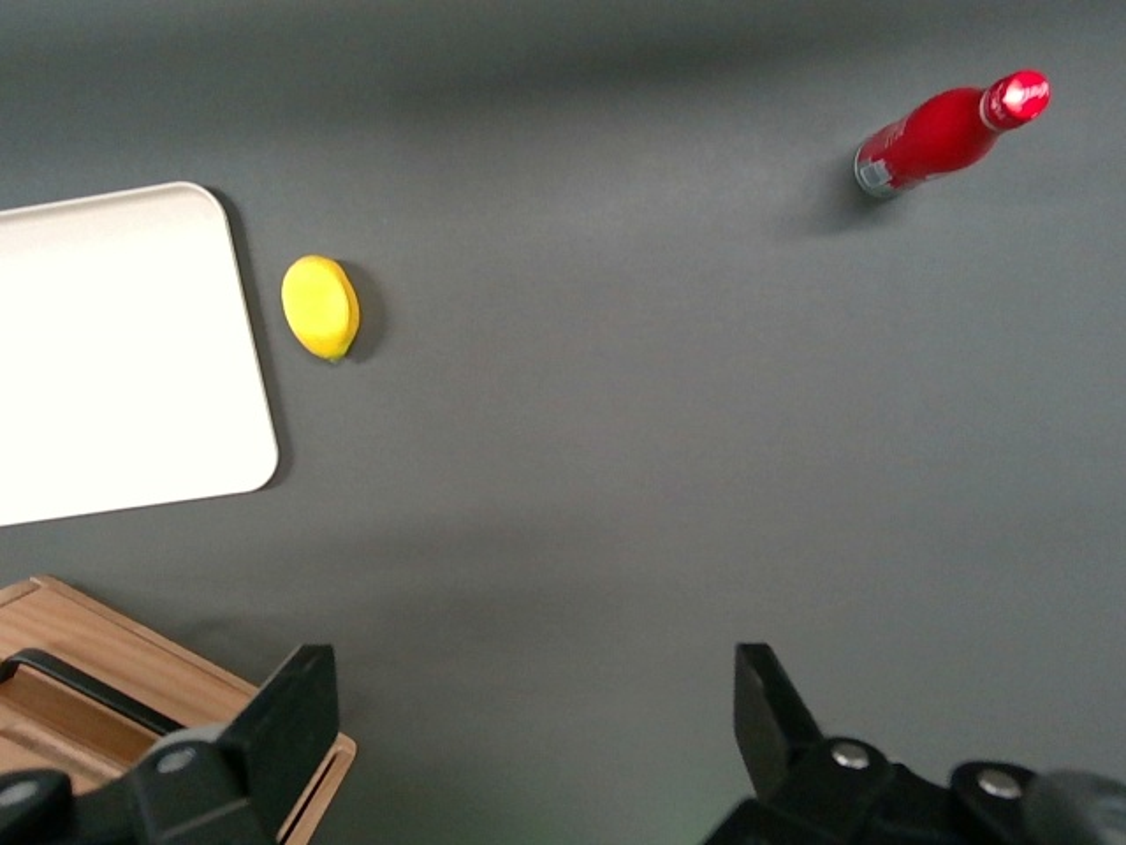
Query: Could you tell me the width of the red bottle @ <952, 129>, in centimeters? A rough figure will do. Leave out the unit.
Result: 5
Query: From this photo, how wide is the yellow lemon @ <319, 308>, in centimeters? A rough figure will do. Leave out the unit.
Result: 6
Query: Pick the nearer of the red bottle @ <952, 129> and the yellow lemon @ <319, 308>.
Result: red bottle
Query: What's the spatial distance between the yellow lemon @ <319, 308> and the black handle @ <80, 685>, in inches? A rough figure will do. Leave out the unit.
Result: 13
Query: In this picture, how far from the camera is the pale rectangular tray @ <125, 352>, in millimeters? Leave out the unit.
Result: 598
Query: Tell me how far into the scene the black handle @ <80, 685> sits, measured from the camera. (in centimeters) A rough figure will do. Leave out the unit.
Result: 51
